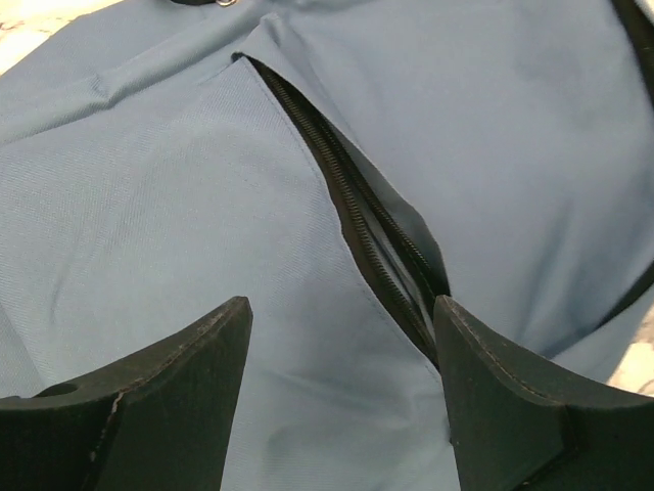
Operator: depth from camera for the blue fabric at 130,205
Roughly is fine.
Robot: 21 cm
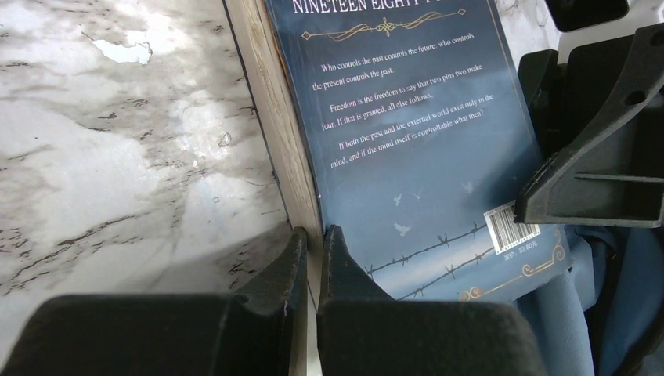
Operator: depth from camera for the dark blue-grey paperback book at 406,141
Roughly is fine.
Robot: 15 cm
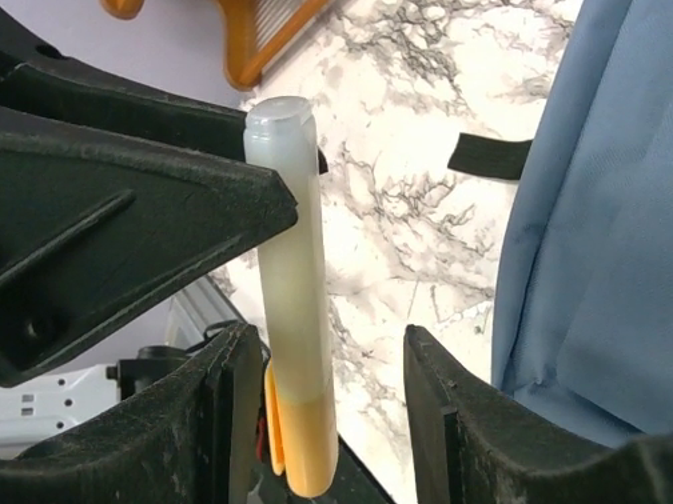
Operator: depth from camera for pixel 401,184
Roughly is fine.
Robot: 44 cm
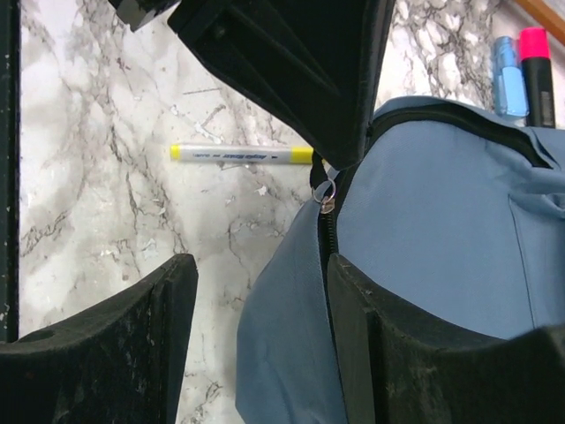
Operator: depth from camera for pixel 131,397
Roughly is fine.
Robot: 8 cm
